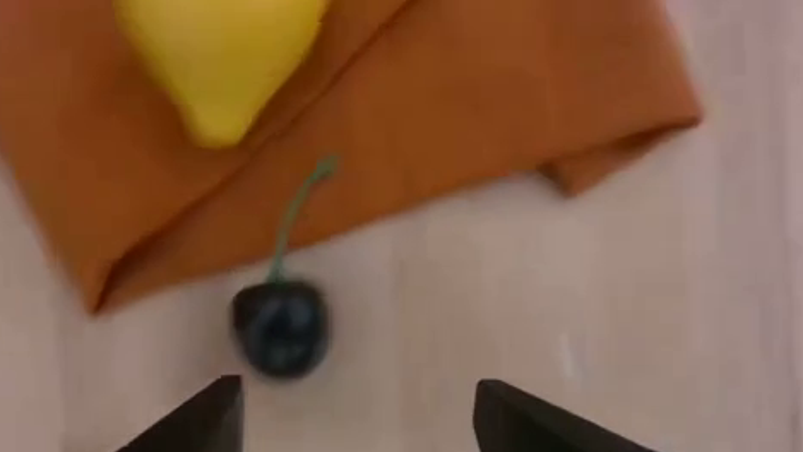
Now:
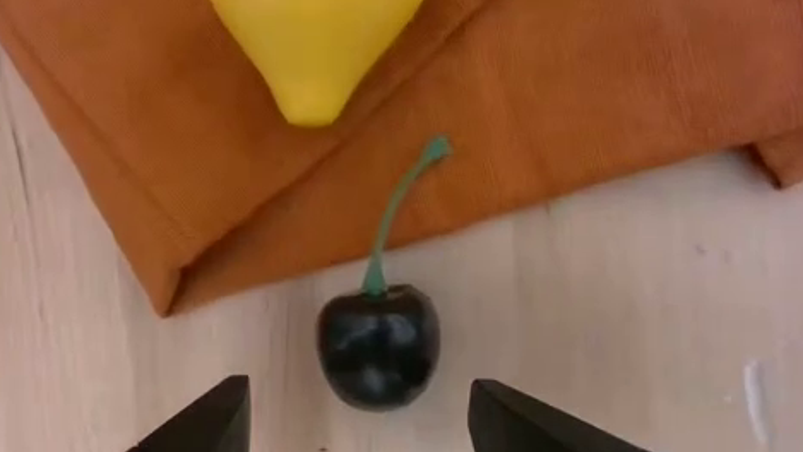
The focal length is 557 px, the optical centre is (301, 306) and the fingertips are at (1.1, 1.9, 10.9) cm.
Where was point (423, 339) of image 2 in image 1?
[318, 319]
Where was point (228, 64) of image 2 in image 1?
[145, 94]
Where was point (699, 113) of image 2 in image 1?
[514, 138]
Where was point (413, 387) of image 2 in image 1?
[311, 361]
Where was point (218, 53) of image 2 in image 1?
[137, 85]
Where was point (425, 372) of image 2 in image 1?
[320, 348]
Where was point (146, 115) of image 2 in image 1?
[77, 133]
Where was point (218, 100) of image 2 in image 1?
[139, 122]
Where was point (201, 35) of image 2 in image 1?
[125, 68]
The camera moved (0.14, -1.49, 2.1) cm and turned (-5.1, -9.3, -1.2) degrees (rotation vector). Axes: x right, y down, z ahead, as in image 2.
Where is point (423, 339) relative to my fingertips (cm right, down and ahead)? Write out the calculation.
Match in image 1: (318, 319)
Lens distortion: small
Corrected for the turn = (318, 319) rotated by (5.1, 9.3, 1.2) degrees = (410, 270)
Parallax in y = 270 − 339 = -69 px
Pixels from centre = 270 − 306 = -36 px
Depth = (focal length × move down − pixels from centre × move ahead) ÷ parallax = (557 × (-1.49) − (-36) × 2.1) ÷ (-69) = (-829.93 − (-75.6)) ÷ (-69) = -754.33 ÷ (-69) = 10.9 cm
Right of the camera = (x − centre x) × depth ÷ focal length = (423 − 301) × 10.9 ÷ 557 = 2.4 cm
Down from the camera = (y − centre y) × depth ÷ focal length = (339 − 306) × 10.9 ÷ 557 = 0.6 cm
Offset = (right, down, depth) − fingertips = (2.4, 0.6, 10.9) − (1.1, 1.9, 10.9) = (1.3, -1.3, 0.0) cm
Between the fingers? maybe
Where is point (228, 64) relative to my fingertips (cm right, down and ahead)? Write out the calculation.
Match in image 1: (145, 94)
Lens distortion: small
Corrected for the turn = (145, 94) rotated by (5.1, 9.3, 1.2) degrees = (240, 40)
Parallax in y = 40 − 64 = -24 px
Pixels from centre = 40 − 306 = -266 px
Depth = (focal length × move down − pixels from centre × move ahead) ÷ parallax = (557 × (-1.49) − (-266) × 2.1) ÷ (-24) = (-829.93 − (-558.6)) ÷ (-24) = -271.33 ÷ (-24) = 11.3 cm
Right of the camera = (x − centre x) × depth ÷ focal length = (228 − 301) × 11.3 ÷ 557 = -1.5 cm
Down from the camera = (y − centre y) × depth ÷ focal length = (64 − 306) × 11.3 ÷ 557 = -4.9 cm
Offset = (right, down, depth) − fingertips = (-1.5, -4.9, 11.3) − (1.1, 1.9, 10.9) = (-2.6, -6.8, 0.4) cm
Between the fingers? no
